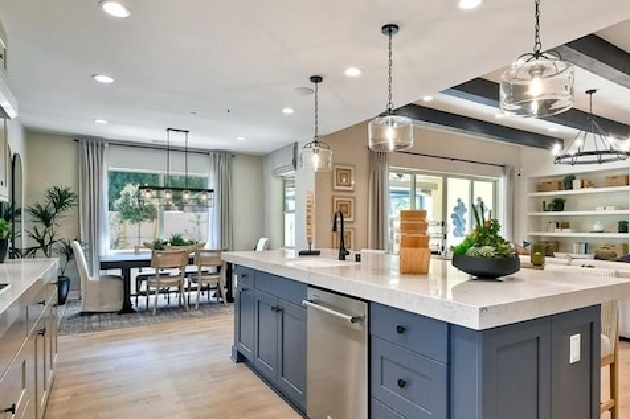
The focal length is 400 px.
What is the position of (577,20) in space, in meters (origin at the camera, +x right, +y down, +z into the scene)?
(1.77, -1.27, 2.65)

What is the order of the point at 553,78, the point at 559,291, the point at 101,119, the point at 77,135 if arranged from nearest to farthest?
1. the point at 559,291
2. the point at 553,78
3. the point at 101,119
4. the point at 77,135

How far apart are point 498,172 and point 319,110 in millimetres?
5748

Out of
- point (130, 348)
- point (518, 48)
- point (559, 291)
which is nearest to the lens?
point (559, 291)

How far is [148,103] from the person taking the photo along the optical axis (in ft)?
16.2

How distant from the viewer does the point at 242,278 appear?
137 inches

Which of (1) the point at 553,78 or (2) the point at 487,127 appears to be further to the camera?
(2) the point at 487,127

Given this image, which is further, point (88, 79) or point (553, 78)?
point (88, 79)

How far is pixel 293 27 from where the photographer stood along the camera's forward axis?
115 inches

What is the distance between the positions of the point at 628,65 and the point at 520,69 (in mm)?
2879

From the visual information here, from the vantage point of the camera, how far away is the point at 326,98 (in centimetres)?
454

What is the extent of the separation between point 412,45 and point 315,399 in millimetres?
2637

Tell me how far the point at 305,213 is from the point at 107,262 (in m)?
2.90

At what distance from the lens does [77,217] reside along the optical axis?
274 inches

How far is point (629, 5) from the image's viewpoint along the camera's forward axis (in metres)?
2.46

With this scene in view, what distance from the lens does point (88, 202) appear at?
6.89 metres

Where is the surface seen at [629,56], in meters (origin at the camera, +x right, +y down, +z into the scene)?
(3.26, -1.58, 4.02)

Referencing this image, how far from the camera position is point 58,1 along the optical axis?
270cm

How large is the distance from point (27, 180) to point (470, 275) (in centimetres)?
708

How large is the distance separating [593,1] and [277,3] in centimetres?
196

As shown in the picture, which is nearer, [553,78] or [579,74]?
[553,78]

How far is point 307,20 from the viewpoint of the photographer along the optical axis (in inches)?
112

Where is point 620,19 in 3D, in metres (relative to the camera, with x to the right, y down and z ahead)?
(2.04, -1.27, 2.62)
